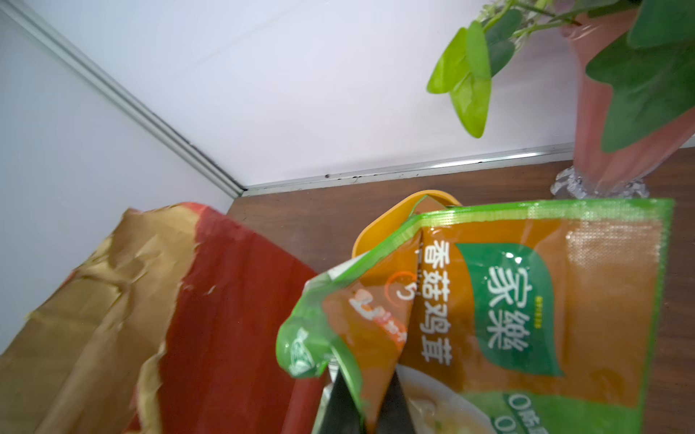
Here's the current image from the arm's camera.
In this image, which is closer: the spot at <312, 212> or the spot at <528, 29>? The spot at <528, 29>.
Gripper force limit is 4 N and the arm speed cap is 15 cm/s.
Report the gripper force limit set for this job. The gripper force limit is 4 N.
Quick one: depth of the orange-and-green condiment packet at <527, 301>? About 3.9 inches.
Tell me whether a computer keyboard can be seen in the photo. No, there is no computer keyboard in view.
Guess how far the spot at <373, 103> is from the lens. About 15.9 inches.
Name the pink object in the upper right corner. It is a pink vase with a clear base.
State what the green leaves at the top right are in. The green leaves are in a pink vase.
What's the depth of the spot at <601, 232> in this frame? About 3.6 inches.
